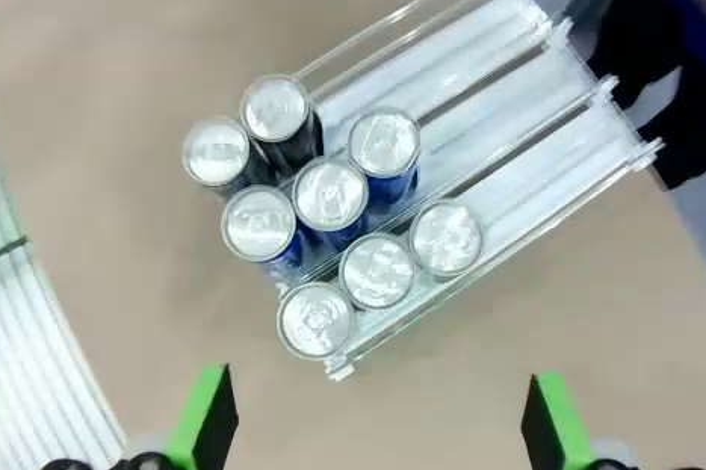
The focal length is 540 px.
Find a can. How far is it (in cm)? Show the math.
Position in the image: (278, 117)
Opposite edges: (256, 140), (309, 103)
Span in the image = √((309 − 256)² + (140 − 103)²) = 65 px
True span ≈ 4.8 cm
Depth = focal length × true span / span in the image = 540 × 4.8 / 65 = 39.9 cm
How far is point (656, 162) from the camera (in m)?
0.900
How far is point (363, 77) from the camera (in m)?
0.524
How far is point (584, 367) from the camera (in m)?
0.480
